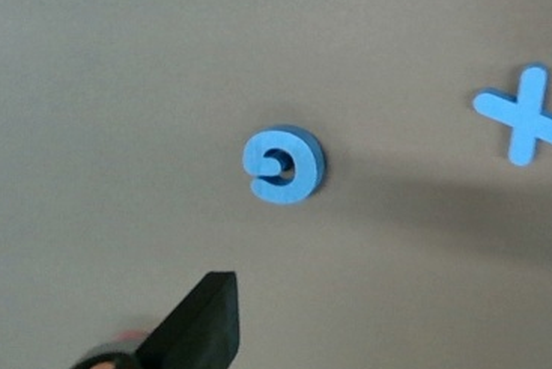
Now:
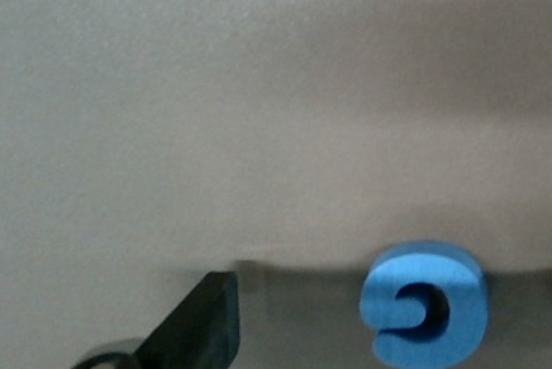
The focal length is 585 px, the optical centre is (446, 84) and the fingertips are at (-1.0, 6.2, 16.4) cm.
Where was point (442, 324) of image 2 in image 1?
[291, 175]
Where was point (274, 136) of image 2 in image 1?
[198, 53]
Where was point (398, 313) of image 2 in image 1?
[264, 166]
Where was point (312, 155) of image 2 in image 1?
[219, 67]
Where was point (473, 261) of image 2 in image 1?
[313, 140]
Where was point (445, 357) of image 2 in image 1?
[293, 195]
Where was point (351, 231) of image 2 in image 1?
[242, 116]
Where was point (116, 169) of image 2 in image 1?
[108, 68]
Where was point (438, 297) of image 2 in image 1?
[288, 158]
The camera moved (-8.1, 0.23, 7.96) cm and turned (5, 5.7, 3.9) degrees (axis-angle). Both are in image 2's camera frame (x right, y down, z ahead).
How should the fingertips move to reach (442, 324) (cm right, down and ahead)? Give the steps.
In image 1: (291, 175)
Lens distortion: small
Without the rotation = (291, 175) rotated by (-5, -5.7, -3.9) degrees = (232, 245)
Parallax in x = 232 − 442 = -210 px
Pixels from centre = 232 − 446 = -214 px
Depth = (focal length × move right − pixels from centre × move ahead) ÷ parallax = (585 × (-8.1) − (-214) × 7.96) ÷ (-210) = (-4738.5 − (-1703.44)) ÷ (-210) = -3035.06 ÷ (-210) = 14.5 cm
Right of the camera = (x − centre x) × depth ÷ focal length = (442 − 446) × 14.5 ÷ 585 = -0.1 cm
Down from the camera = (y − centre y) × depth ÷ focal length = (324 − 84) × 14.5 ÷ 585 = 5.9 cm
Offset = (right, down, depth) − fingertips = (-0.1, 5.9, 14.5) − (-1.0, 6.2, 16.4) = (0.9, -0.3, -1.9) cm
Between the fingers? yes
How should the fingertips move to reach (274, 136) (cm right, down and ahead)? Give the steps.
In image 1: (198, 53)
Lens distortion: small
Without the rotation = (198, 53) rotated by (-5, -5.7, -3.9) degrees = (126, 124)
Parallax in x = 126 − 274 = -148 px
Pixels from centre = 126 − 446 = -320 px
Depth = (focal length × move right − pixels from centre × move ahead) ÷ parallax = (585 × (-8.1) − (-320) × 7.96) ÷ (-148) = (-4738.5 − (-2547.2)) ÷ (-148) = -2191.3 ÷ (-148) = 14.8 cm
Right of the camera = (x − centre x) × depth ÷ focal length = (274 − 446) × 14.8 ÷ 585 = -4.4 cm
Down from the camera = (y − centre y) × depth ÷ focal length = (136 − 84) × 14.8 ÷ 585 = 1.3 cm
Offset = (right, down, depth) − fingertips = (-4.4, 1.3, 14.8) − (-1.0, 6.2, 16.4) = (-3.4, -4.9, -1.6) cm
Between the fingers? no
